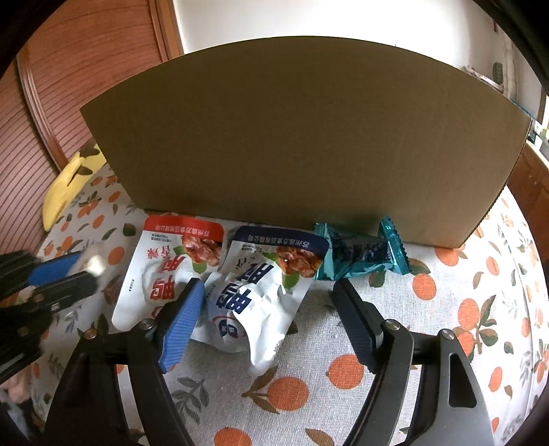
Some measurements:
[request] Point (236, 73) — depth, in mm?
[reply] About 72 mm.
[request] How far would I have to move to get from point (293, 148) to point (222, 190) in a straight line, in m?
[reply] About 0.059 m.
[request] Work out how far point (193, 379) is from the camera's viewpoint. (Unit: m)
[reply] About 0.092 m.
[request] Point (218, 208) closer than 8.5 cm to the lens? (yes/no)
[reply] No.
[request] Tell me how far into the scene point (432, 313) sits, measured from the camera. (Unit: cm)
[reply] About 9.7 cm.
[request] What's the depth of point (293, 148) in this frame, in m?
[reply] About 0.098 m.
